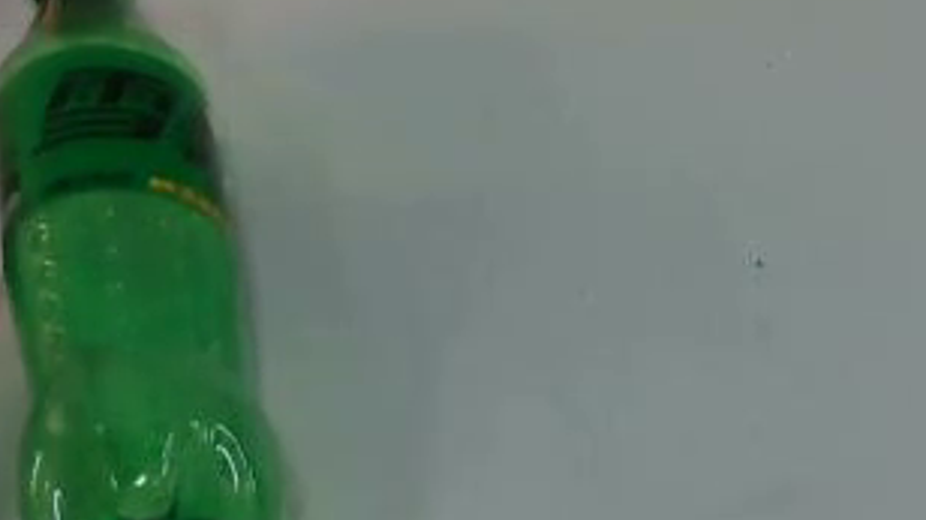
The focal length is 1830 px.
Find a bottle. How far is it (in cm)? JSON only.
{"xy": [148, 464], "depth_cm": 43.5}
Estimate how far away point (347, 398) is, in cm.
50.0
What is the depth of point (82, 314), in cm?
44.9
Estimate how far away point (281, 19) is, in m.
0.605
